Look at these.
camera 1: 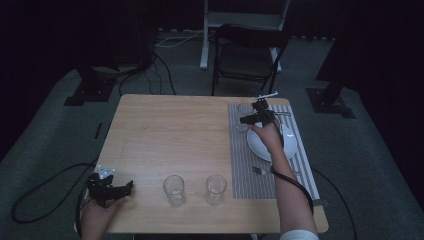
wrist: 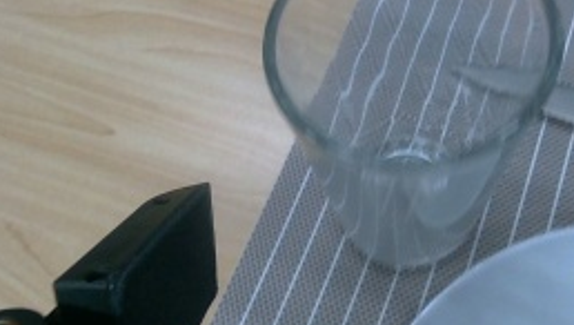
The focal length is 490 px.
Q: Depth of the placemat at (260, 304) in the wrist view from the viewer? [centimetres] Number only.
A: 19.5
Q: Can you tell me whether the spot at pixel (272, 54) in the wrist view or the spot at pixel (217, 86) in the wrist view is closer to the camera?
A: spot at pixel (272, 54) in the wrist view
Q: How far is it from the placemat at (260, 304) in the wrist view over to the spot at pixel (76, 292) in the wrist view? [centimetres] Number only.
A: 13.6
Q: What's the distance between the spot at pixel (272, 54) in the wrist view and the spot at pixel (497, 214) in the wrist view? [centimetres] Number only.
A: 12.4
